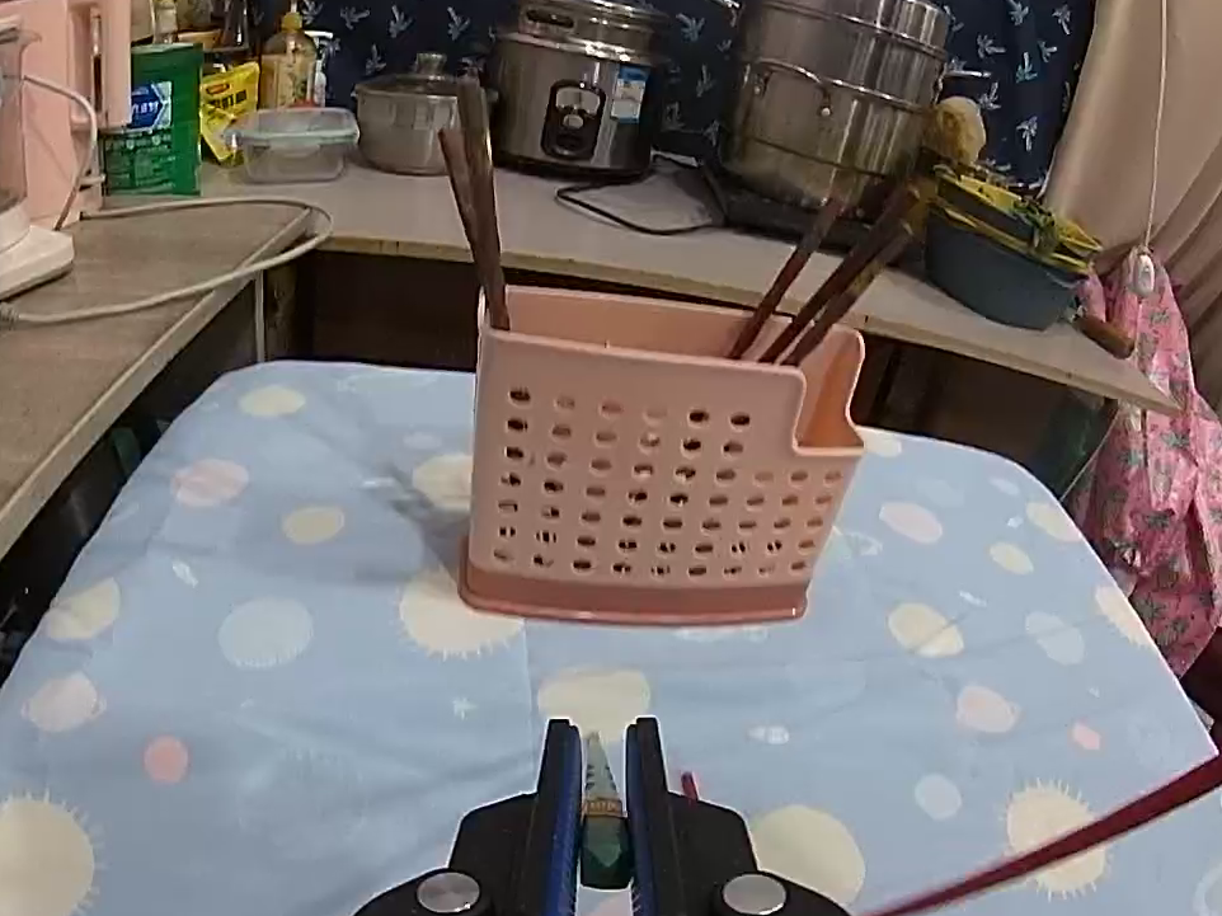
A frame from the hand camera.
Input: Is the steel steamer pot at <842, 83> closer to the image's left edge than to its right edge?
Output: No
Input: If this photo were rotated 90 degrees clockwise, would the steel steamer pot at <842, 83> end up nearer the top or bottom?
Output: Bottom
